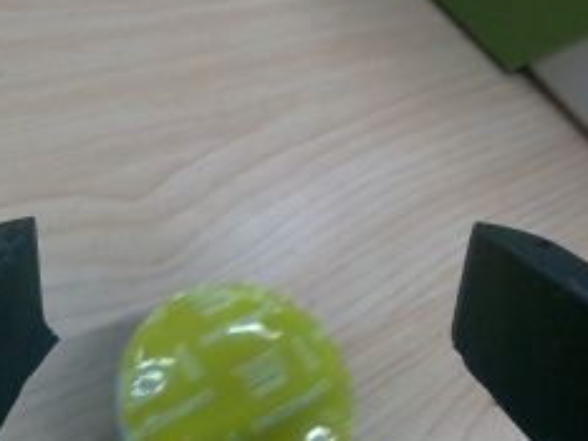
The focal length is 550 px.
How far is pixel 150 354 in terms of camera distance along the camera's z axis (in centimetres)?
12.4

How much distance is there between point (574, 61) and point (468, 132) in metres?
0.057

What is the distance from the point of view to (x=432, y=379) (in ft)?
0.593

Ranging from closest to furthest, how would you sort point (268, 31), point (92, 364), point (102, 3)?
point (92, 364) < point (102, 3) < point (268, 31)

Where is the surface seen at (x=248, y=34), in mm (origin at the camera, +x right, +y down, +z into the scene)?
(-21, -83, 245)

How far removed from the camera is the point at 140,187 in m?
0.184

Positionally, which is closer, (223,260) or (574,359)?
(574,359)

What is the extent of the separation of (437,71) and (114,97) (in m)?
0.150

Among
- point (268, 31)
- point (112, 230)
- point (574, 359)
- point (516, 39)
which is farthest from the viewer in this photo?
point (516, 39)

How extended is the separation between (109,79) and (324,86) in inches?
3.54

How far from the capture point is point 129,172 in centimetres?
18.6

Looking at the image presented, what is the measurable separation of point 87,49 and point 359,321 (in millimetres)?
148

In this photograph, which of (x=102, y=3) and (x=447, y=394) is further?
(x=102, y=3)

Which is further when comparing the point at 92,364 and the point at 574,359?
the point at 92,364

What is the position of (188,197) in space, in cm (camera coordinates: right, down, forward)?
(-3.7, -0.8, 18.8)

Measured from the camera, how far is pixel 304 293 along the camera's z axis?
18.2 centimetres

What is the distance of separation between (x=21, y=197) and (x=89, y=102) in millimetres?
49

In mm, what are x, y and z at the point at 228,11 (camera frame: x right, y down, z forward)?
(-30, -95, 248)

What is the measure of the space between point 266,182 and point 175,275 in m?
0.052

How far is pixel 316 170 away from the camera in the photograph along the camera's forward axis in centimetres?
21.3

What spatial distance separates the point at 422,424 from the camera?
171 millimetres

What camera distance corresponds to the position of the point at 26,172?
172 mm

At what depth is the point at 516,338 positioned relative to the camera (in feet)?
0.304
